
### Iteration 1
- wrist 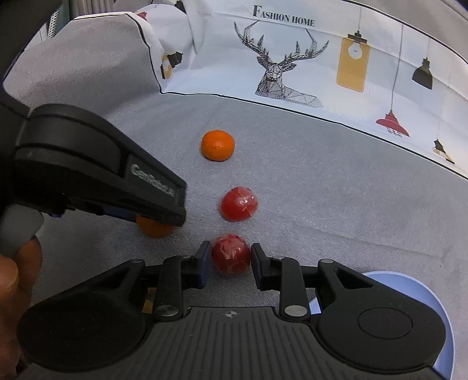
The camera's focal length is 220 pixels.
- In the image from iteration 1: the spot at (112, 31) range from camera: 22.2 centimetres

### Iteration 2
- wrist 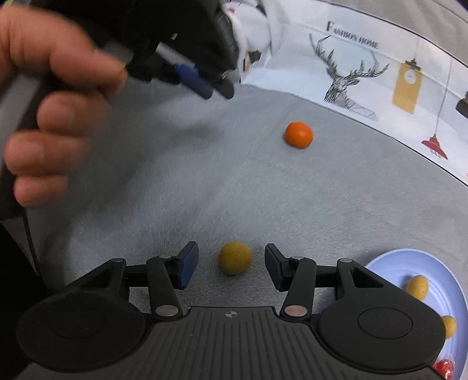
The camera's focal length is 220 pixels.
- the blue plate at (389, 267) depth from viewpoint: 16.2 centimetres
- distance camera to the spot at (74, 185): 23.6 centimetres
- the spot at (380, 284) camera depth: 6.4 centimetres
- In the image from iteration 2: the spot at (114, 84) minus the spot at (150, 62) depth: -6.9 centimetres
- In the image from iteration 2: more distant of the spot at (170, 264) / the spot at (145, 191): the spot at (145, 191)
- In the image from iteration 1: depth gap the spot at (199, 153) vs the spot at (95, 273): 9.8 centimetres
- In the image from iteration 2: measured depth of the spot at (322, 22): 35.0 centimetres
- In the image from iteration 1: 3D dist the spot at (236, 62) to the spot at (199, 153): 26.7 centimetres
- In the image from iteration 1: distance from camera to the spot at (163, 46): 32.1 centimetres
